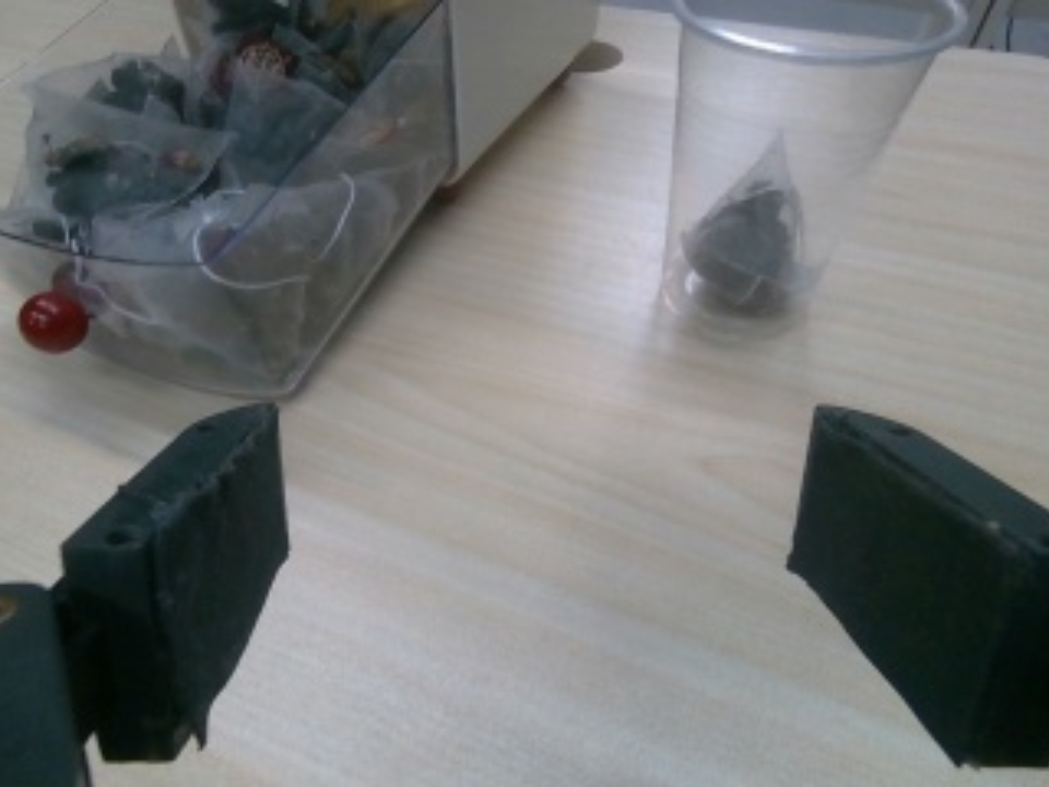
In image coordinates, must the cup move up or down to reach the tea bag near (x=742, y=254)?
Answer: down
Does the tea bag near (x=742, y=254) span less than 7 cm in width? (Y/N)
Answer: Y
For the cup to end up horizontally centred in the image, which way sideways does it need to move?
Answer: left
